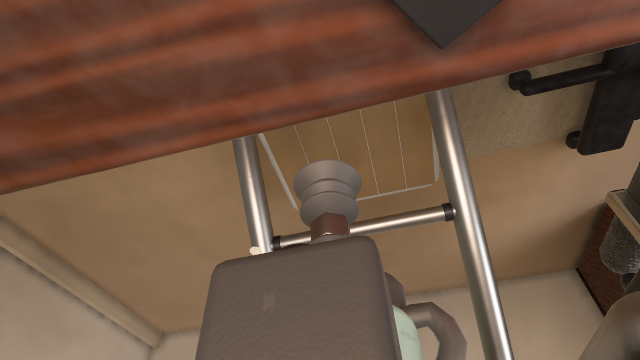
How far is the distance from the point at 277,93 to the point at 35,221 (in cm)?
167.9

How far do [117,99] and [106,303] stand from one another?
6.585 feet

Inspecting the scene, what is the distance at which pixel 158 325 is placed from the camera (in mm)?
2228

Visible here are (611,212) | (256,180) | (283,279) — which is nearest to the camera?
(283,279)

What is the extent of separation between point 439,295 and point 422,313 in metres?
2.133

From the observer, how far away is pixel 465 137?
129.3 cm

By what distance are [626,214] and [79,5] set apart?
882 millimetres

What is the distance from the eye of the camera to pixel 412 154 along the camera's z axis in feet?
3.809

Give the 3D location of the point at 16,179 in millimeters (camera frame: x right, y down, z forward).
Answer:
(-298, 0, 366)

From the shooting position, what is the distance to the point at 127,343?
2.099 meters

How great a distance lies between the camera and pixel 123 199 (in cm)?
145.7

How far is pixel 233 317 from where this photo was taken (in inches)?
2.40

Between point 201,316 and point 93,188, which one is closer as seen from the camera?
point 93,188

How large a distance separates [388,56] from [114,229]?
161.9 cm

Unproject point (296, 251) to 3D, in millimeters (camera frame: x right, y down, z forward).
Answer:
(-4, 13, 67)

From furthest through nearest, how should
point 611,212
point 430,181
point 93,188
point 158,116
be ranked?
point 611,212, point 93,188, point 430,181, point 158,116

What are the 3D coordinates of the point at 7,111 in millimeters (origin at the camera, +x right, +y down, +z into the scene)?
(-262, -57, 312)

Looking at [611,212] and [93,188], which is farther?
[611,212]

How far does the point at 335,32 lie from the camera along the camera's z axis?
27.6 centimetres

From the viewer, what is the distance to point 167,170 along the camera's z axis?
135.9 cm

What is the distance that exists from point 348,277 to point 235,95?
0.274 meters

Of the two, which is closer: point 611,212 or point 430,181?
point 430,181

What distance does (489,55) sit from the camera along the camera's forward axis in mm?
293
